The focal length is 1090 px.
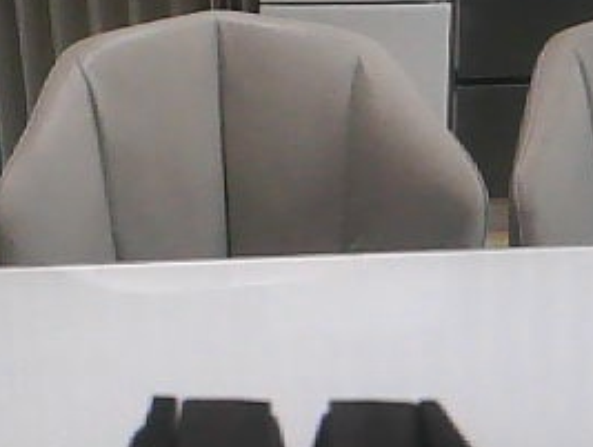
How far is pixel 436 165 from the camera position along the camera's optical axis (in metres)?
1.112

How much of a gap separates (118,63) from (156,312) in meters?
0.447

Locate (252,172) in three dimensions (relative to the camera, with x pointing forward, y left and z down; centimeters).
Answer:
(119.1, 4.9, -5.6)

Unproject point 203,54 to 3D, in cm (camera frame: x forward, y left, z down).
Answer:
(119.7, 10.3, -18.6)

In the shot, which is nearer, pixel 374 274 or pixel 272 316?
pixel 272 316

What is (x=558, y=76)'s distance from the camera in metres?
1.199

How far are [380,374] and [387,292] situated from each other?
0.150 metres

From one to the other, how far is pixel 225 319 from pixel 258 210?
425mm

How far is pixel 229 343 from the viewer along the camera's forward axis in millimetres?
729

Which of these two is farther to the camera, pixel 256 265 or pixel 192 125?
pixel 192 125

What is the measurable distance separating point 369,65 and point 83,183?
0.331 metres

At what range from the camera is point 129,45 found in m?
1.176

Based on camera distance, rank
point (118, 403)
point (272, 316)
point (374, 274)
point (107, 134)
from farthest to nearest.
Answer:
1. point (107, 134)
2. point (374, 274)
3. point (272, 316)
4. point (118, 403)

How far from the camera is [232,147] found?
119.6 centimetres

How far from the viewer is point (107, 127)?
113.7 centimetres

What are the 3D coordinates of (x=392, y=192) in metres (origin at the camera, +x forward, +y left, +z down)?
(1.136, -0.100, -0.033)

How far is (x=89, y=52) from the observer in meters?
1.169

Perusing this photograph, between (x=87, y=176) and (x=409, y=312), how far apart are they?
46.6 centimetres

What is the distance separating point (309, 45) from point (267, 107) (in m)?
0.083

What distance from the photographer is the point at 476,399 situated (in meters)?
0.636

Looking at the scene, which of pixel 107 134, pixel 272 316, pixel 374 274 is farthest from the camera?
pixel 107 134

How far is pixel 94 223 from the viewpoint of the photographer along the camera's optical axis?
1.119 meters
